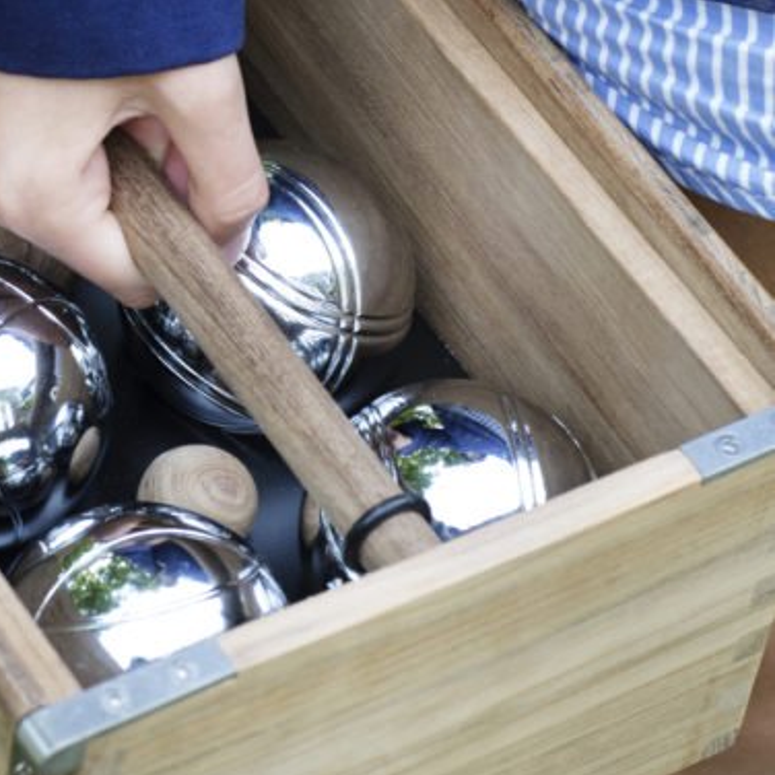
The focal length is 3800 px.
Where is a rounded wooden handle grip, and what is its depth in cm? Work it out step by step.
Pixel: (256, 357)
Edge pixels: (108, 143), (405, 555)
Span in pixels = √((405 − 108)² + (555 − 143)²) = 508 px
True span ≈ 12.2 cm
Distance from the camera = focal length × true span / span in pixels = 3800 × 12.2 / 508 = 91.3 cm
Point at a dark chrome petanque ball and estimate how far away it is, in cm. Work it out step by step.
Pixel: (297, 287)
Edge pixels: (167, 400), (382, 209)
Span in pixels = √((382 − 167)² + (400 − 209)²) = 288 px
True span ≈ 7.5 cm
Distance from the camera = focal length × true span / span in pixels = 3800 × 7.5 / 288 = 99.0 cm
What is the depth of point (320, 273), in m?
0.986
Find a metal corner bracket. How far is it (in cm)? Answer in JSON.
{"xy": [99, 716], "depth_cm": 81.6}
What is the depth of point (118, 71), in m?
0.893
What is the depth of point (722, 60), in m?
0.922
